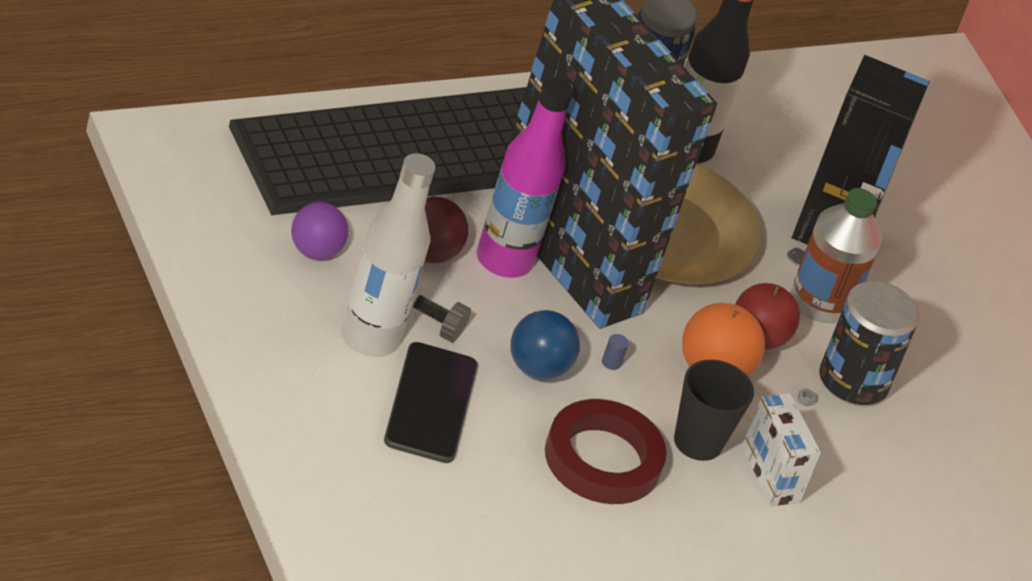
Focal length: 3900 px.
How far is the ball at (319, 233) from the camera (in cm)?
383.2
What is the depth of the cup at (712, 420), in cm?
374.6
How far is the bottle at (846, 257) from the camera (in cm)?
390.0
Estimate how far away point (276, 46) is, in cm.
536.6
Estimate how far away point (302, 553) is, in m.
3.587
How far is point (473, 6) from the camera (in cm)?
552.3
